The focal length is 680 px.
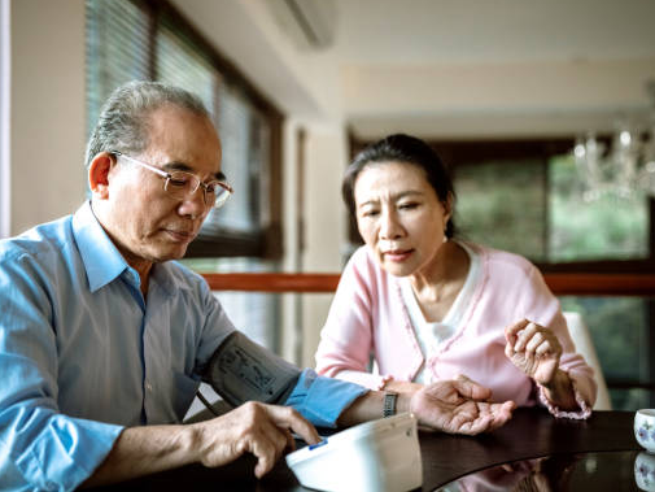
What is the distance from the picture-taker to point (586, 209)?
7.12 meters

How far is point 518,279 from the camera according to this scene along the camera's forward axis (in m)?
1.57

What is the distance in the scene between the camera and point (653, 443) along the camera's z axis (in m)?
1.03

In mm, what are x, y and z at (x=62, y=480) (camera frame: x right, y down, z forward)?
(-309, 274, 788)

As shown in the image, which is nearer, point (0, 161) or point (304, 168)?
point (0, 161)

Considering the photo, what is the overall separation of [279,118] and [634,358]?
3.41 m

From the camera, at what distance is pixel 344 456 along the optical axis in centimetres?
81

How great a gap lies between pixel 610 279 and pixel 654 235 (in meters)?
5.34

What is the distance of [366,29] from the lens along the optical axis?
5448mm

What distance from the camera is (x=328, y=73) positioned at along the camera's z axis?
19.2ft

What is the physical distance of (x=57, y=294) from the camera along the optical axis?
952mm

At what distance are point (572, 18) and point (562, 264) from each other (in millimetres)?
2934

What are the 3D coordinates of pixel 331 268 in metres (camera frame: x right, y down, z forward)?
(0.04, 0.23, 6.98)

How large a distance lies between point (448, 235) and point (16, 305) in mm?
1109

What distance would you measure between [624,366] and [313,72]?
3.01 meters

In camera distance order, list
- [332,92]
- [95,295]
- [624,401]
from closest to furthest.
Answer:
[95,295], [624,401], [332,92]

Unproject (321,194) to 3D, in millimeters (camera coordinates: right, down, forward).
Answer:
(-67, -530, 6979)

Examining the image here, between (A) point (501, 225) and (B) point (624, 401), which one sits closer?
(B) point (624, 401)

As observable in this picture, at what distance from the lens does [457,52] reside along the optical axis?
6068mm

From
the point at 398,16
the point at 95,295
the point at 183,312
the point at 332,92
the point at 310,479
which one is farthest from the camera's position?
the point at 332,92

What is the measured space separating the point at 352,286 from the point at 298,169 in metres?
5.08

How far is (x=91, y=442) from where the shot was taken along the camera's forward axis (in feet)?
2.64

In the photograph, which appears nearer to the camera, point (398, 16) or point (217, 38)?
point (217, 38)
